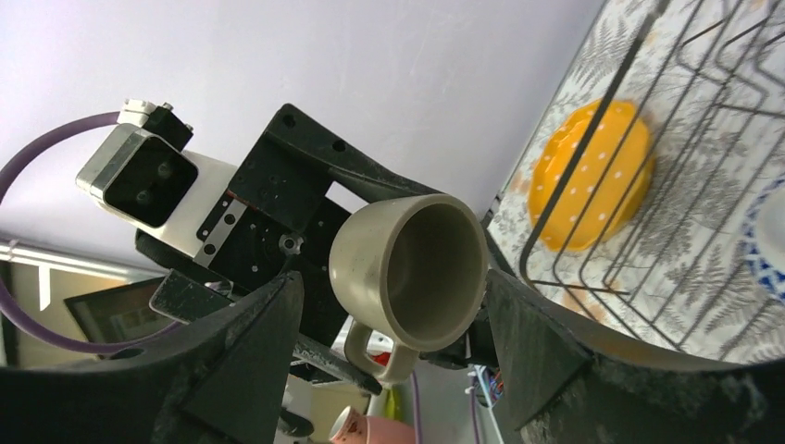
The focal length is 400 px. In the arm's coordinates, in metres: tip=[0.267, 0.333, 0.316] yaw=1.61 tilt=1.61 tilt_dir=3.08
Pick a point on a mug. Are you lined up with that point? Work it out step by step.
Mug: at (410, 249)
Where the gripper would land if it went straight down: (394, 275)
Gap right in the picture ~ -0.035 m (as if seen from straight overhead; perspective puts the point's pixel right of the landing spot)
Gap up in the picture ~ 0.052 m
Picture right, in the arm's axes = (cos(yaw), sin(yaw)) = (cos(1.61), sin(1.61)) = (-0.039, 0.999)
Picture up, in the arm's axes = (-sin(yaw), cos(yaw)) = (-0.999, -0.039)
Move = gap right * picture right + gap up * picture up = -0.035 * (-0.039, 0.999) + 0.052 * (-0.999, -0.039) = (-0.051, -0.037) m
New position = tip + move = (0.267, 0.333) + (-0.051, -0.037) = (0.216, 0.296) m
Distance to move = sqrt((-0.051)**2 + (-0.037)**2) = 0.063 m
Lined up (within 0.02 m)? 0.063 >= 0.02, so no
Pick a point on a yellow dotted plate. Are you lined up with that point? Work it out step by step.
Yellow dotted plate: at (616, 119)
Where the gripper would land if it went straight down: (394, 275)
Gap right in the picture ~ -0.015 m (as if seen from straight overhead; perspective puts the point's pixel right of the landing spot)
Gap up in the picture ~ 0.337 m
Picture right, in the arm's axes = (cos(yaw), sin(yaw)) = (cos(1.61), sin(1.61)) = (-0.039, 0.999)
Picture up, in the arm's axes = (-sin(yaw), cos(yaw)) = (-0.999, -0.039)
Move = gap right * picture right + gap up * picture up = -0.015 * (-0.039, 0.999) + 0.337 * (-0.999, -0.039) = (-0.336, -0.028) m
New position = tip + move = (0.267, 0.333) + (-0.336, -0.028) = (-0.069, 0.305) m
Distance to move = sqrt((-0.336)**2 + (-0.028)**2) = 0.337 m
Lined up (within 0.02 m)? 0.337 >= 0.02, so no
